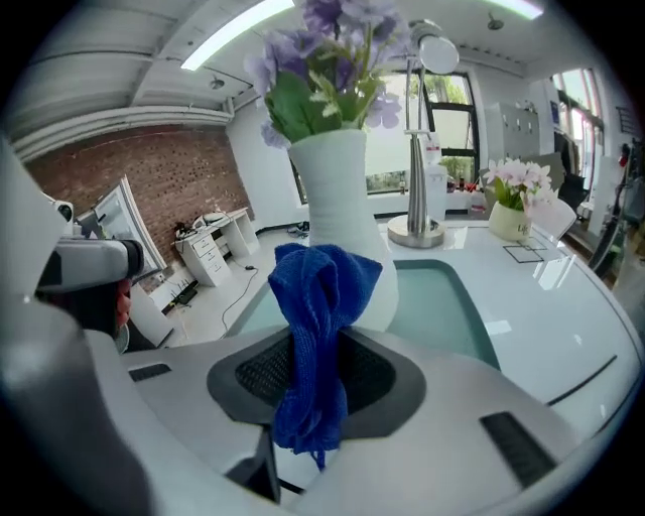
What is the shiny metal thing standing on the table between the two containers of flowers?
It is a silver lamp with a round base.

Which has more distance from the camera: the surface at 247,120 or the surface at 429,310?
When the surface at 429,310 and the surface at 247,120 are compared by camera distance, the farther is the surface at 247,120.

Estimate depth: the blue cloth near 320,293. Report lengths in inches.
The depth of the blue cloth near 320,293 is 3 inches.

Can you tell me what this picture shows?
A wide-angle view from a gripper holding a bunched blue cloth in front of a white table with flowers in vases, a green tray and a metal lamp, in a bright room with a brick wall and white desks.

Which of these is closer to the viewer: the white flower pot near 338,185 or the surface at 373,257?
Out of the white flower pot near 338,185 and the surface at 373,257, closest to the camera is the white flower pot near 338,185.

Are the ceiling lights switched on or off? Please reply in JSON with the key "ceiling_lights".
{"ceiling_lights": "on"}

